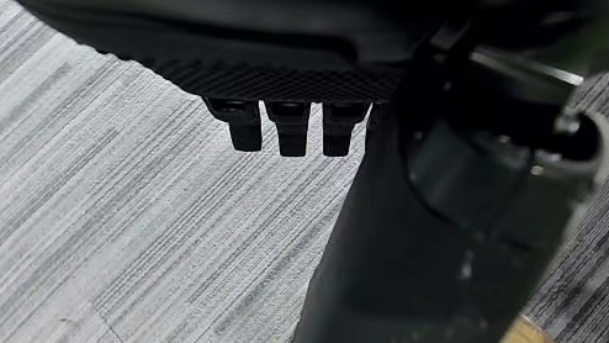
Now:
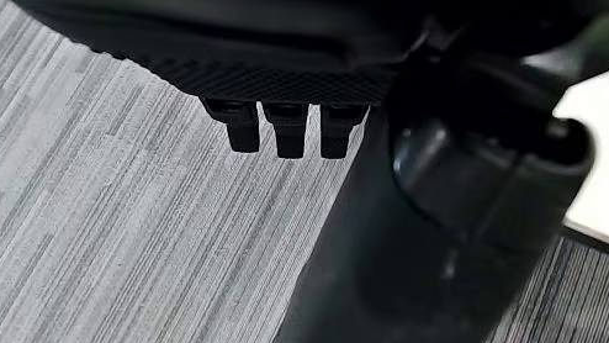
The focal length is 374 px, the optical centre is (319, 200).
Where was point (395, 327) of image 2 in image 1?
on the gripper
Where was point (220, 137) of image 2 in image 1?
hidden
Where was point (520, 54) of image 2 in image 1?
on the gripper
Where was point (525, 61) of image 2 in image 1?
on the gripper
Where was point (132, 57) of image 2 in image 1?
on the gripper
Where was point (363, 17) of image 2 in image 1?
on the gripper
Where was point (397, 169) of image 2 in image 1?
on the gripper
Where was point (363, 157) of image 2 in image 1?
on the gripper
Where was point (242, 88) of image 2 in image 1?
on the gripper
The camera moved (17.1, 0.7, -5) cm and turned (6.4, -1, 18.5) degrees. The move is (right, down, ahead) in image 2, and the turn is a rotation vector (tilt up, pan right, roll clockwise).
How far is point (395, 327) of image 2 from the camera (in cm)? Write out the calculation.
Same point in image 1: it moves with the camera, so can't triangulate
Depth by eye ≈ 7.0 cm
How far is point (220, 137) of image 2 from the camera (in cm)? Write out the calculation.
Same point in image 1: hidden, so can't triangulate
Depth by eye ≈ 75.2 cm
